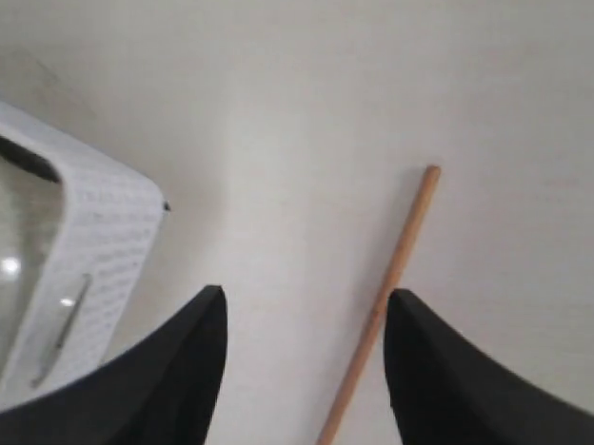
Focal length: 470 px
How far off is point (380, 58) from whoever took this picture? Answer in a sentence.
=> The range from the camera to point (380, 58) is 21.8 centimeters.
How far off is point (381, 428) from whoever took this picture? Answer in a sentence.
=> The range from the camera to point (381, 428) is 23.1 centimeters.
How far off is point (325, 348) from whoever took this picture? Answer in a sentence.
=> The range from the camera to point (325, 348) is 23.3 centimeters.
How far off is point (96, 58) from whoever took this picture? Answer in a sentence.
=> The range from the camera to point (96, 58) is 24.0 centimeters.
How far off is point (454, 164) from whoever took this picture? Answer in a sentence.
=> The range from the camera to point (454, 164) is 21.6 centimeters.
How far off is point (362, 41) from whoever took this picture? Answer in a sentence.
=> The range from the camera to point (362, 41) is 21.8 centimeters.
